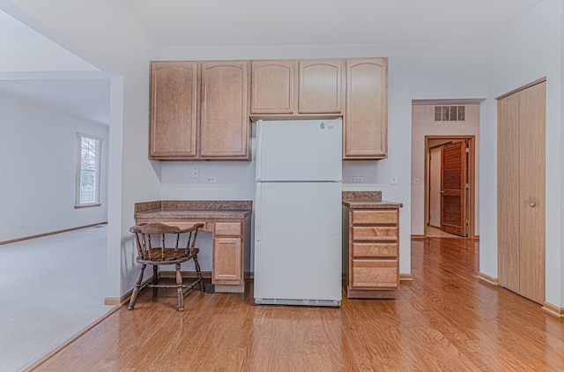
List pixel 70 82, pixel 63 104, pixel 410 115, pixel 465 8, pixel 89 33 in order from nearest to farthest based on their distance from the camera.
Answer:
pixel 89 33 < pixel 465 8 < pixel 410 115 < pixel 70 82 < pixel 63 104

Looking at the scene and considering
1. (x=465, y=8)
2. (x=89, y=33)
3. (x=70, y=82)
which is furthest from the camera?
(x=70, y=82)

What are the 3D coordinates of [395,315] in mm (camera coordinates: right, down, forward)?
(944, 1076, 2514)

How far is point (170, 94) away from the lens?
3182 millimetres

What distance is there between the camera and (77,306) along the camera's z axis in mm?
2617

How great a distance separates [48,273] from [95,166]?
16.0 ft

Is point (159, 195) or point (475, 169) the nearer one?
point (159, 195)

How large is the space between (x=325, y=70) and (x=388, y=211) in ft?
5.06

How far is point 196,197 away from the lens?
11.5 ft

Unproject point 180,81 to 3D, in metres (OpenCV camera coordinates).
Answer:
(-1.07, -1.10, 3.18)

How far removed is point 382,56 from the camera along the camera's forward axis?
11.2ft

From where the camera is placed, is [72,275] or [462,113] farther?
[462,113]

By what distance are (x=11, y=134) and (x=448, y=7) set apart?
7.00m

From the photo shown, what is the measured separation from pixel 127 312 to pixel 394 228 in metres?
2.43

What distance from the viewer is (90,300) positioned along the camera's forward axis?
9.04 ft

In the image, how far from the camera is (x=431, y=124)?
239 inches

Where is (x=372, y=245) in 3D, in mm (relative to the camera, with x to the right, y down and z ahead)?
(827, 545, 2762)

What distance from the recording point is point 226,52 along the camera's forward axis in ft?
11.6

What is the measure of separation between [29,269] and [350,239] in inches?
152

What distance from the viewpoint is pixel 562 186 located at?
2.47 m

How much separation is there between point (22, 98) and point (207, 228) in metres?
5.24

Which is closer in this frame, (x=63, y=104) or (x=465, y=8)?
(x=465, y=8)

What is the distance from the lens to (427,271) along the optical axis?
12.4 ft
